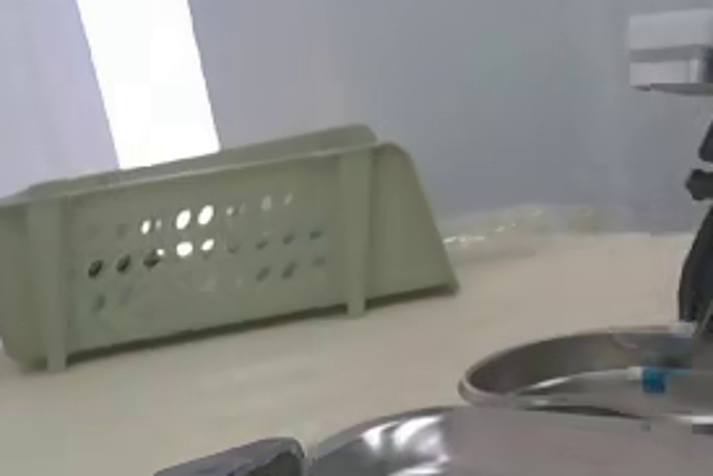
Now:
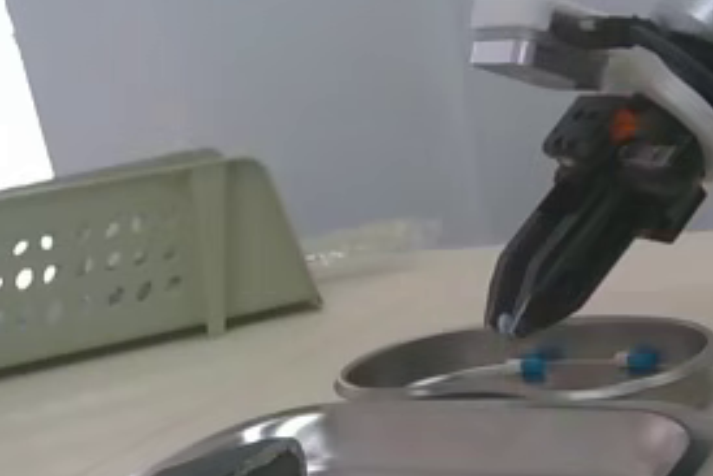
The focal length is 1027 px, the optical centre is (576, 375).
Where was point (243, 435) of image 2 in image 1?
[364, 434]
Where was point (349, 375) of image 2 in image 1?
[473, 377]
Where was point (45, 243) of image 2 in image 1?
[203, 218]
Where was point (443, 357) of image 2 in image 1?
[569, 359]
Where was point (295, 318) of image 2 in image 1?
[432, 301]
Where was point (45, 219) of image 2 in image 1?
[205, 196]
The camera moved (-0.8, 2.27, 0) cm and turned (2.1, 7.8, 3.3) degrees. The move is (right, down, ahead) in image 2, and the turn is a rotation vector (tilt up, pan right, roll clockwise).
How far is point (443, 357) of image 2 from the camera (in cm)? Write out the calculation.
In image 1: (569, 359)
Lens distortion: small
Without the rotation = (569, 359) rotated by (-2.1, -7.8, -3.3) degrees = (428, 401)
Parallax in y = 401 − 357 = 44 px
Pixels from centre = 401 − 375 = 26 px
Depth = (focal length × move down − pixels from centre × move ahead) ÷ parallax = (1027 × 2.27 − 26 × 0) ÷ 44 = (2331.29 − 0) ÷ 44 = 2331.29 ÷ 44 = 53.0 cm
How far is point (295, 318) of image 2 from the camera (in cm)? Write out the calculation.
In image 1: (432, 301)
Lens distortion: small
Without the rotation = (432, 301) rotated by (-2.1, -7.8, -3.3) degrees = (283, 350)
Parallax in y = 350 − 318 = 32 px
Pixels from centre = 350 − 375 = -25 px
Depth = (focal length × move down − pixels from centre × move ahead) ÷ parallax = (1027 × 2.27 − (-25) × 0) ÷ 32 = (2331.29 − 0) ÷ 32 = 2331.29 ÷ 32 = 72.9 cm
